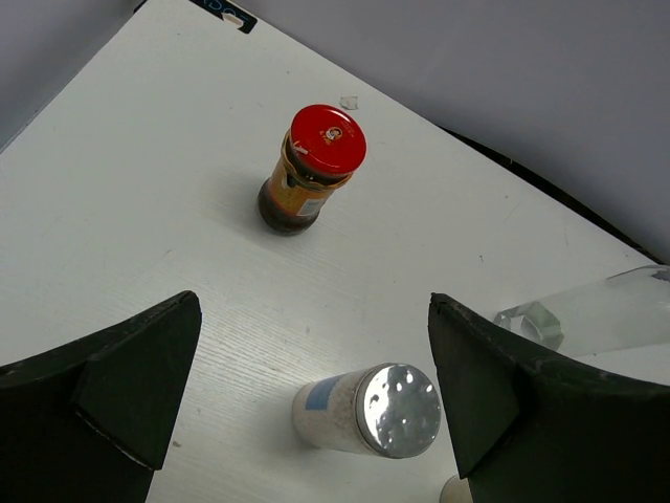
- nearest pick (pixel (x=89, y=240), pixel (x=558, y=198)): Pixel (x=89, y=240)
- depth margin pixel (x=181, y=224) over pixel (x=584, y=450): 13.5 inches
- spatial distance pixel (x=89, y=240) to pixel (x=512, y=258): 19.7 inches
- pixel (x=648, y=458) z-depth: 2.0 inches
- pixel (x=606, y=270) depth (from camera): 24.3 inches
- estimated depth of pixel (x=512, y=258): 21.7 inches
